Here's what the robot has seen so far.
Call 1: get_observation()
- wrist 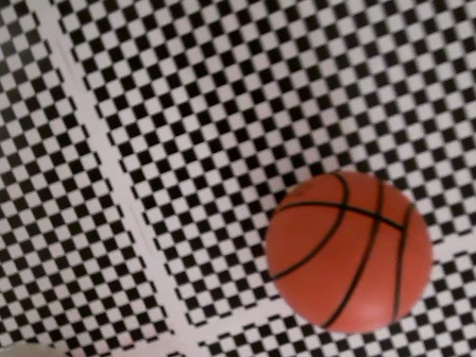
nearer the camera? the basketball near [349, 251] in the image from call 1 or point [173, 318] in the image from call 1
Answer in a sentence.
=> The basketball near [349, 251] in the image from call 1 is closer.
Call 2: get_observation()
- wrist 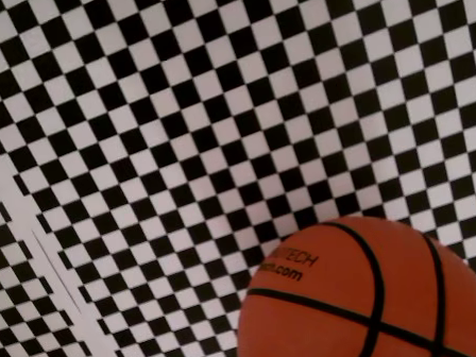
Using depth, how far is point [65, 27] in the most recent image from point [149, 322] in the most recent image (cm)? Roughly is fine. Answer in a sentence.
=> I get 9 centimetres.
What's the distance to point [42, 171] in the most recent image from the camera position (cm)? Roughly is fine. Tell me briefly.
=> 11 centimetres, roughly.
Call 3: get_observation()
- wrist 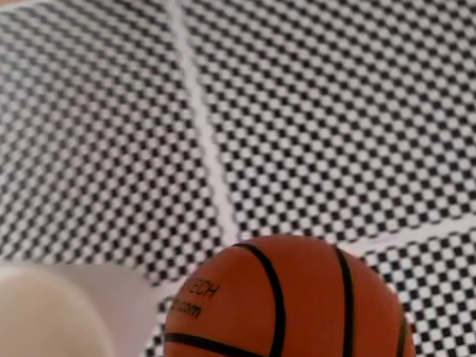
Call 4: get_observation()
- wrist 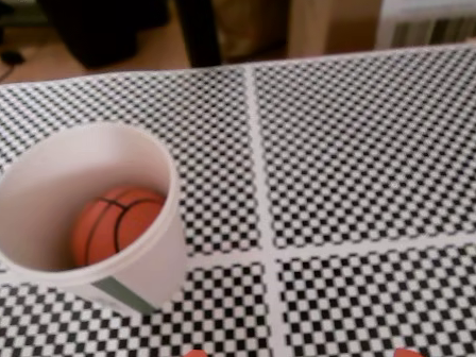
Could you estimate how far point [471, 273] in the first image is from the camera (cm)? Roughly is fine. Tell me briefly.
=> Approximately 17 centimetres.
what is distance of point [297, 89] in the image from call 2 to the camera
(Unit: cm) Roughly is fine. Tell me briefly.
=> 10 centimetres, roughly.
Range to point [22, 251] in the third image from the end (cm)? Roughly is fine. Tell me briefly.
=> 12 centimetres from the camera.
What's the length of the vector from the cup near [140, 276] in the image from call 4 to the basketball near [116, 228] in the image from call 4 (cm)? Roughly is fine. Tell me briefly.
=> Just about 3 centimetres.
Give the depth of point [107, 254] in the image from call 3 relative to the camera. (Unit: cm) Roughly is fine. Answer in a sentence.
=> Its depth is about 25 centimetres.
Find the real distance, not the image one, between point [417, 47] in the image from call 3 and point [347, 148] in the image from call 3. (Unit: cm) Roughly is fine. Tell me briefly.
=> 8 centimetres or so.
